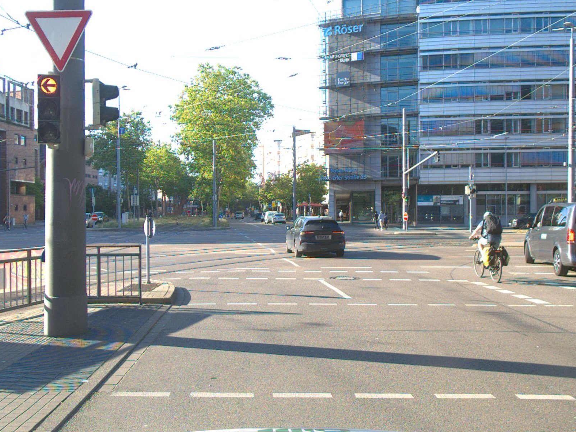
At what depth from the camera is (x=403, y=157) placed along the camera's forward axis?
58.8 meters

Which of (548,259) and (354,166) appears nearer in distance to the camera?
(548,259)

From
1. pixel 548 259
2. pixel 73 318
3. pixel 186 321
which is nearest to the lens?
pixel 73 318

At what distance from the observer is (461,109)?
60225 millimetres

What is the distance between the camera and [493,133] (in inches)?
2372

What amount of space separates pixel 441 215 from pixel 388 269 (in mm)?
48320

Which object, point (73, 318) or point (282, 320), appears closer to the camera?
point (73, 318)

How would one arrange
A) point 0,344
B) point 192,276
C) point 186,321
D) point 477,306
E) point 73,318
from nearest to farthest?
point 0,344 < point 73,318 < point 186,321 < point 477,306 < point 192,276

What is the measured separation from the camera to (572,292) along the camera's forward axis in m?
12.0

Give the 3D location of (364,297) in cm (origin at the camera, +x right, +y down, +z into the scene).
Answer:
(145, 148, 1109)

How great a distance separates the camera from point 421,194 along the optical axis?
6314 cm

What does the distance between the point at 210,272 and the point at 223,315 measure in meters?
6.68

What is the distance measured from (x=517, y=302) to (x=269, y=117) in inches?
2545

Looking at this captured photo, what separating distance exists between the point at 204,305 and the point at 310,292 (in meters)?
2.57

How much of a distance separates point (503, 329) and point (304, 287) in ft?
16.8

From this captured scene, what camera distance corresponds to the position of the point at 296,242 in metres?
21.3

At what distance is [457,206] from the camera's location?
6244 cm

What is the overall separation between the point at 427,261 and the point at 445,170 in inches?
1718

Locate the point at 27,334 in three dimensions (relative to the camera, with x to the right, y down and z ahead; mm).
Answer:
(-3325, 1440, 7350)

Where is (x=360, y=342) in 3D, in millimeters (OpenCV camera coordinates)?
(886, 1476, 7128)

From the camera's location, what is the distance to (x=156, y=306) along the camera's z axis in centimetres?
959

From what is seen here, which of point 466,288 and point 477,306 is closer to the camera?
point 477,306

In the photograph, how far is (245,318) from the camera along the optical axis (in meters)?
8.60
